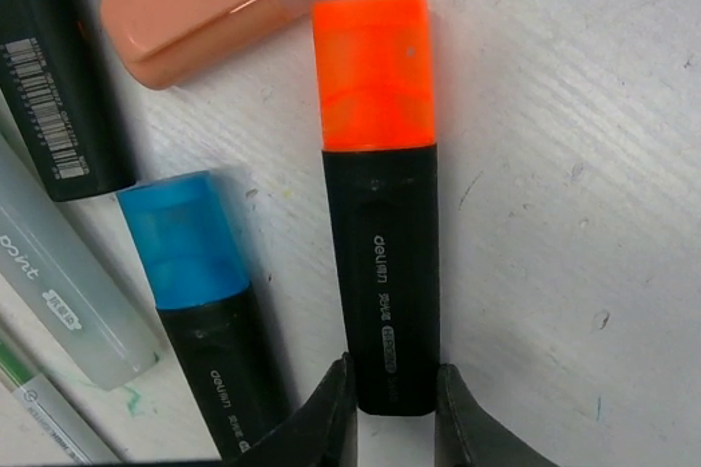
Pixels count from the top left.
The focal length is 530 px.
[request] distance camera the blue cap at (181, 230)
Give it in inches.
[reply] Its depth is about 5.1 in.
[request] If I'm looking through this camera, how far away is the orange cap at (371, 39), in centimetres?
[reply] The orange cap at (371, 39) sits about 11.1 cm away.
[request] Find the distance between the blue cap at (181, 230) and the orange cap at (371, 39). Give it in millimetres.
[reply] Roughly 65 mm.
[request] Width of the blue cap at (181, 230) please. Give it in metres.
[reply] About 0.024 m across.
